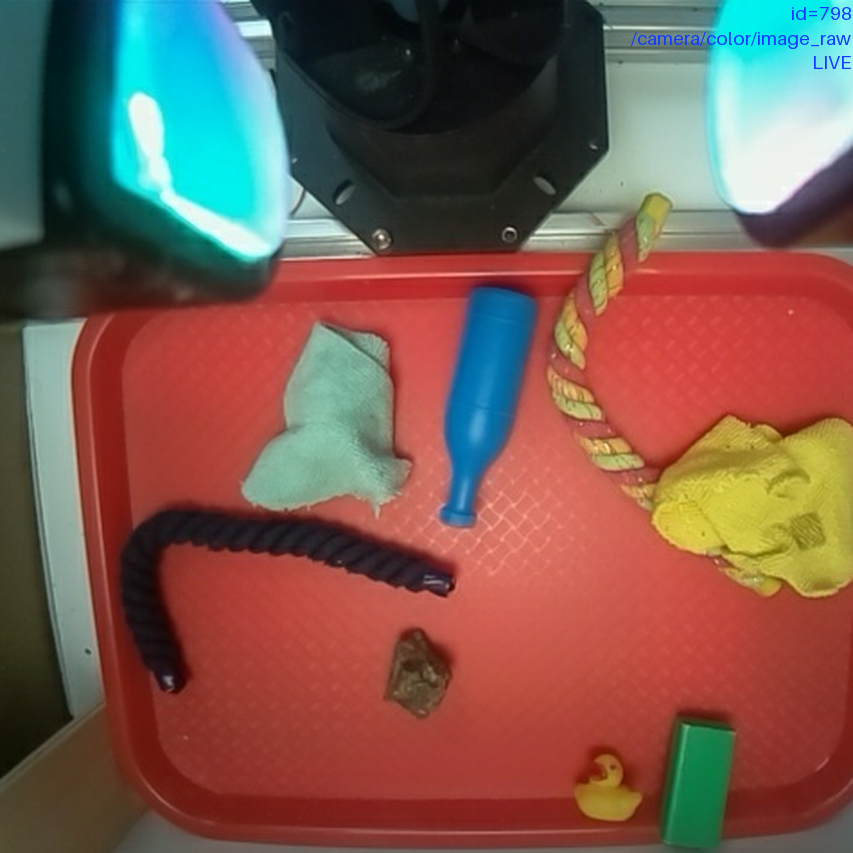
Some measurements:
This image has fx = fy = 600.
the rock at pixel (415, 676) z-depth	30.0 centimetres.
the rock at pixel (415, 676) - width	3.1 centimetres.
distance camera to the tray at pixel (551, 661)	31.4 centimetres.
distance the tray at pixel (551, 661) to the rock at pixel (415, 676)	7.2 centimetres.
